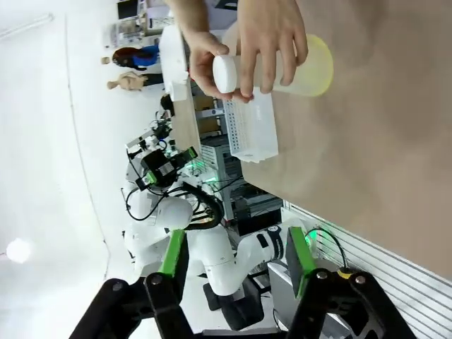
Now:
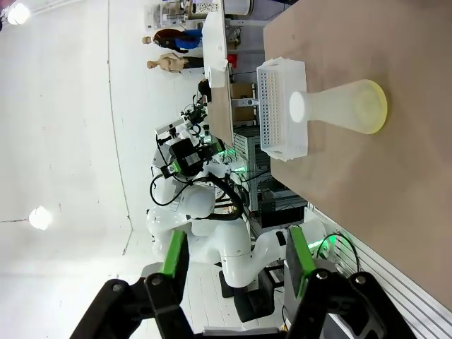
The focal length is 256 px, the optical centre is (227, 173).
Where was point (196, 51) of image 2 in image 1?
[154, 67]
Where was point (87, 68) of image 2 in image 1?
[48, 94]
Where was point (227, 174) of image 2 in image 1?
[199, 186]
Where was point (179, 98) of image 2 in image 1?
[140, 116]
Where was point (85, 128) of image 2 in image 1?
[51, 155]
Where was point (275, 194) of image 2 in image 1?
[248, 201]
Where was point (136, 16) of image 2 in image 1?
[94, 37]
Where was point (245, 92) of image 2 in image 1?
[207, 103]
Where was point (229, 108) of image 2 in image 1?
[194, 119]
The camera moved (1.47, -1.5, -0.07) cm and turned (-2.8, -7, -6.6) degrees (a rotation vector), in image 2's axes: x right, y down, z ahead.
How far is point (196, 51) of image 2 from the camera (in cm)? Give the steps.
Same point in image 1: (154, 67)
Lens distortion: too large to triangulate
Depth ≈ 432.7 cm
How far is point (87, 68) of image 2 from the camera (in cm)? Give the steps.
Same point in image 1: (48, 94)
Lens distortion: too large to triangulate
Depth ≈ 388.8 cm
